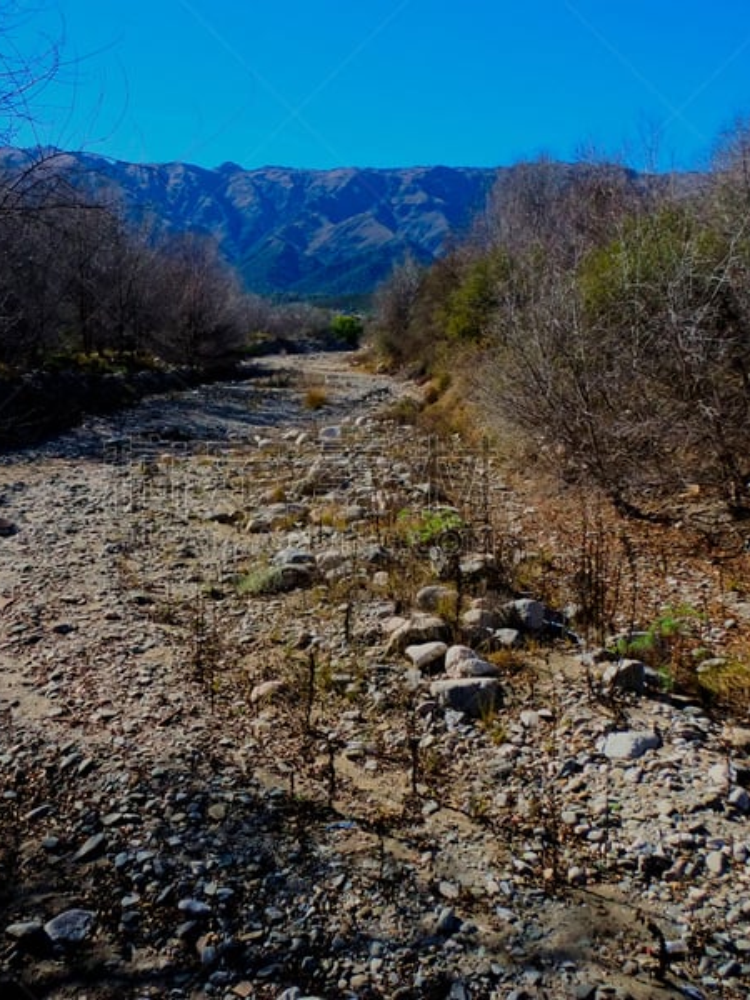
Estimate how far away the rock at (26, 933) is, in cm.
260.0
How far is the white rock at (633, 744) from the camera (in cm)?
346.5
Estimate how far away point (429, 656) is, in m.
4.422
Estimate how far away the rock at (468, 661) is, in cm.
424.2
